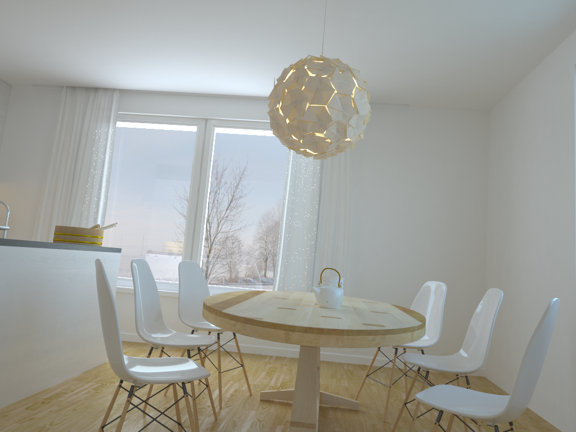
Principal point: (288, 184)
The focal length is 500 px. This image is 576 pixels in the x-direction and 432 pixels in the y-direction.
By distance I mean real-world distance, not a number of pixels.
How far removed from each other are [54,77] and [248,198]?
8.06ft

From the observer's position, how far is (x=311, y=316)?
2157mm

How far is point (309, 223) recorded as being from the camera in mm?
5140

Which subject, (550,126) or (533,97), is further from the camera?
(533,97)

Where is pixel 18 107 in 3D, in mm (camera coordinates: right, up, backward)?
(-3103, 891, -5727)

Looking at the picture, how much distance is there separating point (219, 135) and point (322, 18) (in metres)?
2.32

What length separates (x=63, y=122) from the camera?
5.59 meters

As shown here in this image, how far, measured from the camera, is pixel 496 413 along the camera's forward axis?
1.90 m

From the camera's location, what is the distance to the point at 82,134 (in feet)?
18.1

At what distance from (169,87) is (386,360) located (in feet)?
11.9

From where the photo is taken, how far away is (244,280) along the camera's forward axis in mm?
5304

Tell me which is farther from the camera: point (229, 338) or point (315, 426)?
point (229, 338)

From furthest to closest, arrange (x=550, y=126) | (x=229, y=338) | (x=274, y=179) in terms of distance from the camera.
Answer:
(x=274, y=179)
(x=229, y=338)
(x=550, y=126)

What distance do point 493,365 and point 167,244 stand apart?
11.4 feet

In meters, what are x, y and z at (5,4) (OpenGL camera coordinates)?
(-2.15, 1.37, -3.79)

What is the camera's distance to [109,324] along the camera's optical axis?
1883 millimetres

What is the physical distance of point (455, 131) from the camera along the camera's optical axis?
530 cm

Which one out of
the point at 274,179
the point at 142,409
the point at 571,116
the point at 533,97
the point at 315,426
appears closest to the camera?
the point at 315,426

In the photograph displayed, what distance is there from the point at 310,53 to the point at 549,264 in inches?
97.5

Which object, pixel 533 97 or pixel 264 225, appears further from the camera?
pixel 264 225

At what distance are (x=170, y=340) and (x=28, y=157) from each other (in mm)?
3744

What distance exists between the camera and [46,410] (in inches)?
112

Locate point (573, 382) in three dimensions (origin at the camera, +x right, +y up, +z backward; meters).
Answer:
(1.81, -1.26, -3.17)
